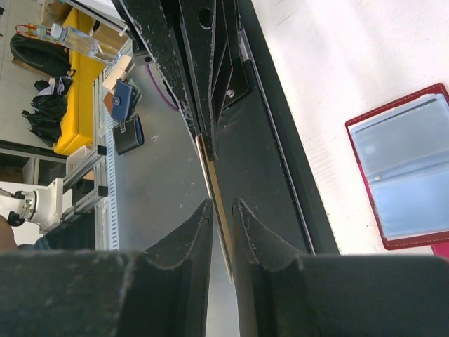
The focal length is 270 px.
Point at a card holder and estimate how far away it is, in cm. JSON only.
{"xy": [128, 133], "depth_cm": 65.9}
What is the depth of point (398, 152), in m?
0.29
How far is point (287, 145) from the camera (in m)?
0.40
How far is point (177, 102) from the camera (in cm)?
15.8
